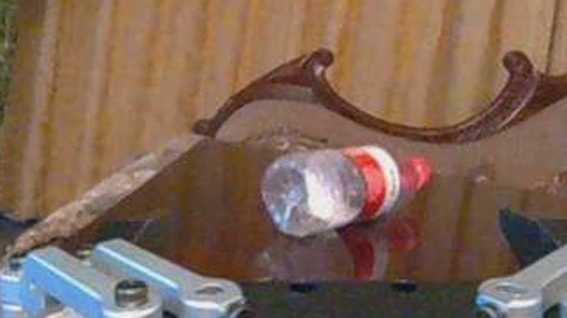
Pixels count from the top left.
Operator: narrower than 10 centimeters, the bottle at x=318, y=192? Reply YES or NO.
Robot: YES.
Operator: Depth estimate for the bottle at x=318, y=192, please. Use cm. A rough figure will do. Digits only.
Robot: 53
